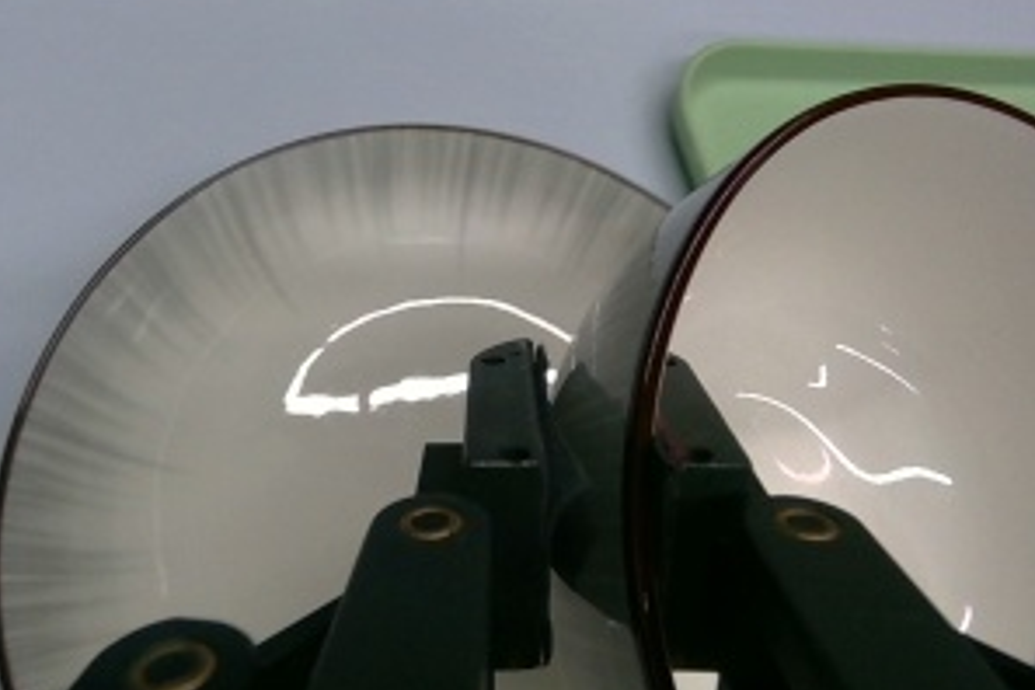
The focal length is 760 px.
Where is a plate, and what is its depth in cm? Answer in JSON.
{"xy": [249, 378], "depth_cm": 17.1}
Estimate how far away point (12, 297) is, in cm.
16.8
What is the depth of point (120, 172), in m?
0.186
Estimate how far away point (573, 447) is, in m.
0.094
